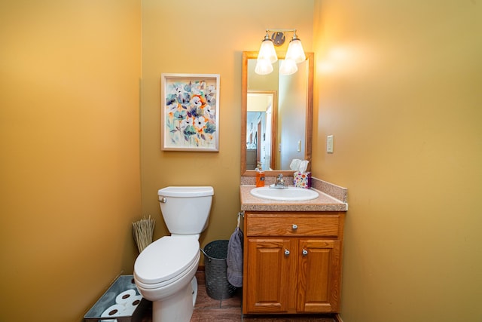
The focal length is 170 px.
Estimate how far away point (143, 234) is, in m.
1.447
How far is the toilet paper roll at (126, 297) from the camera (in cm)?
119.3
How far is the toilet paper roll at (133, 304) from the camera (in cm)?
112.7
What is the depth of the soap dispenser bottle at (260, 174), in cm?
148.2
